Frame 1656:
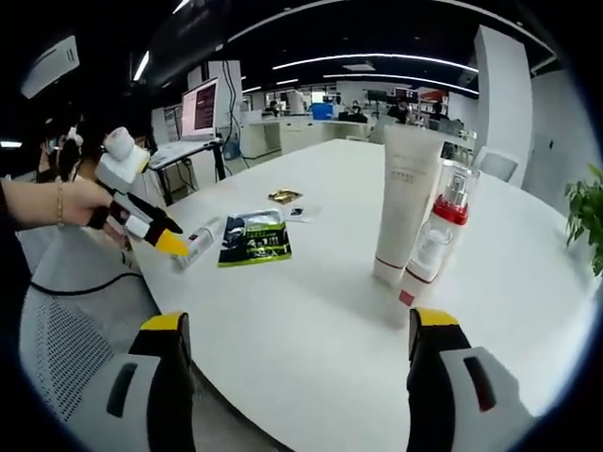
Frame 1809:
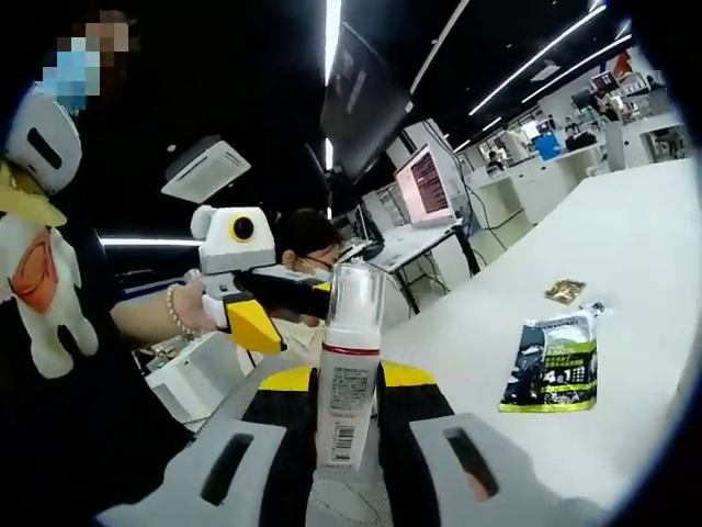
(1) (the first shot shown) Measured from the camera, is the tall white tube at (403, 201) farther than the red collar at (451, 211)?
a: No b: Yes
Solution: b
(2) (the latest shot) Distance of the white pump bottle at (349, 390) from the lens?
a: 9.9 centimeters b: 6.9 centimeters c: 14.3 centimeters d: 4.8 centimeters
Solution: a
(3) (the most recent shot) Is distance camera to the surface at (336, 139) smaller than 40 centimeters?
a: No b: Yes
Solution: a
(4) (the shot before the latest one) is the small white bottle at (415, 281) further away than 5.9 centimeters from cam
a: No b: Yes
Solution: b
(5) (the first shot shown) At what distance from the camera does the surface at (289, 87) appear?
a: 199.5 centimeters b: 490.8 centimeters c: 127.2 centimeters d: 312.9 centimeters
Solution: b
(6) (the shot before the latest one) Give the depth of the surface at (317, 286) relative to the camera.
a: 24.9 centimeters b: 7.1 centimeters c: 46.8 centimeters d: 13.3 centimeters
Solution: a
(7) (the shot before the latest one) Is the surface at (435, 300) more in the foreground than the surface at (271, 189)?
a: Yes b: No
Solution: a
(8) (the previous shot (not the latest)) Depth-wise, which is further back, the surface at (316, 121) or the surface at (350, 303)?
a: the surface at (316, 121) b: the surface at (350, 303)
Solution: a
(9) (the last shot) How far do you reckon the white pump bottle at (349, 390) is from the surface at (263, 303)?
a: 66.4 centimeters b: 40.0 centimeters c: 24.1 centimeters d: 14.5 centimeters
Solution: d
